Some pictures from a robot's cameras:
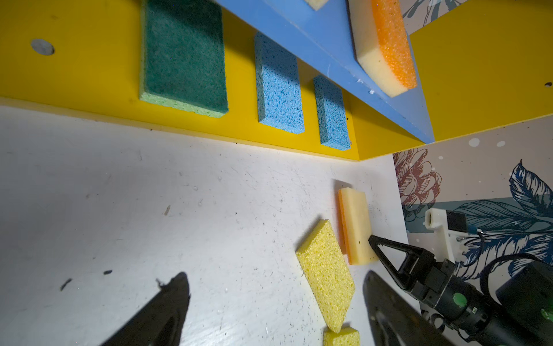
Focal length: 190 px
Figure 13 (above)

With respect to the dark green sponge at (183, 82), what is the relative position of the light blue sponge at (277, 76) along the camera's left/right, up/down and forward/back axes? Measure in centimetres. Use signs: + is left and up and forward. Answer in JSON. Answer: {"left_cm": -8.1, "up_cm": 4.8, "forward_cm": 9.8}
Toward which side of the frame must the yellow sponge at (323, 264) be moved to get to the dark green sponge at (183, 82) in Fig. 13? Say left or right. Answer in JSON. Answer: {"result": "left"}
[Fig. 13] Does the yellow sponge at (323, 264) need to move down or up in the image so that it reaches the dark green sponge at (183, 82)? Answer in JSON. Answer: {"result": "up"}
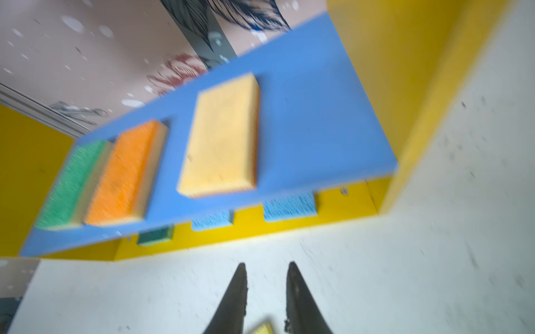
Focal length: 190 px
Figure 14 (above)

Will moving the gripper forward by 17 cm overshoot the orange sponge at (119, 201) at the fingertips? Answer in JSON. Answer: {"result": true}
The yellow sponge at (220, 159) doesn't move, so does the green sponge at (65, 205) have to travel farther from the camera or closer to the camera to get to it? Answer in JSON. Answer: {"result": "closer"}
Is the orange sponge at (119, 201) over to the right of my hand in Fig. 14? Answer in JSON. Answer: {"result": false}
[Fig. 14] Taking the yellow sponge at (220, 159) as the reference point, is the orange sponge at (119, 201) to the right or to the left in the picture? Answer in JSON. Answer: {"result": "left"}
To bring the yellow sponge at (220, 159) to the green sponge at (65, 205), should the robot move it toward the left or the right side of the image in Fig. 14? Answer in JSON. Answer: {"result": "left"}
